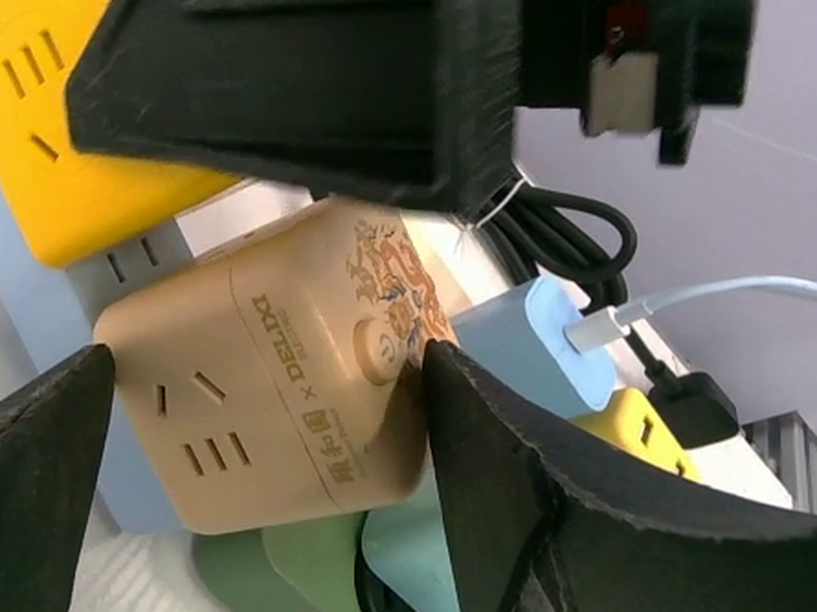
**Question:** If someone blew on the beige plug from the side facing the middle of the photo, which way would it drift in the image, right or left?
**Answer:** left

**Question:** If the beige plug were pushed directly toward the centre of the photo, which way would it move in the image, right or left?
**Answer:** right

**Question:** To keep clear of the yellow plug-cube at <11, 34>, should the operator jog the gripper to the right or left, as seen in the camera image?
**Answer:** right

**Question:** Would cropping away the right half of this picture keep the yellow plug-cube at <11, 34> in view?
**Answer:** yes

